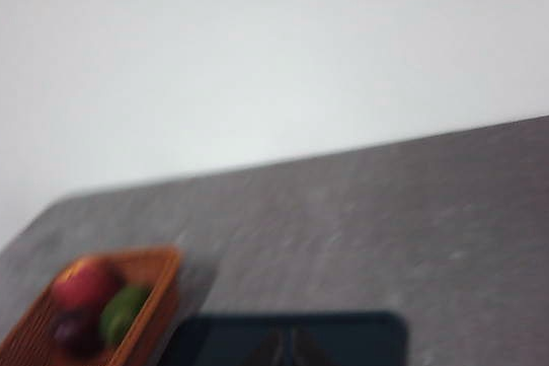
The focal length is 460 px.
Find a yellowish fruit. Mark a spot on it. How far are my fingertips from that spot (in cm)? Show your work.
Where the fingertips would meet: pixel (288, 343), depth ~ 12.3 cm
Yellowish fruit: pixel (127, 313), depth ~ 51.8 cm
Forward = object depth - fingertip depth = 51.8 - 12.3 = 39.5 cm
Right of the fingertips ~ -17.9 cm
Down from the fingertips ~ 6.1 cm
Distance = sqrt(forward**2 + right**2 + down**2) = sqrt(39.5**2 + (-17.9)**2 + 6.1**2) = 43.8 cm
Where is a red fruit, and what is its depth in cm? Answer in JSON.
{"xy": [85, 283], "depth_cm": 57.0}
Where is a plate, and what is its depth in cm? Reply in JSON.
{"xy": [359, 347], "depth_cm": 44.5}
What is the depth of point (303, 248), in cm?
59.7
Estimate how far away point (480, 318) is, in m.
0.43
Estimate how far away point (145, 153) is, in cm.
89.1
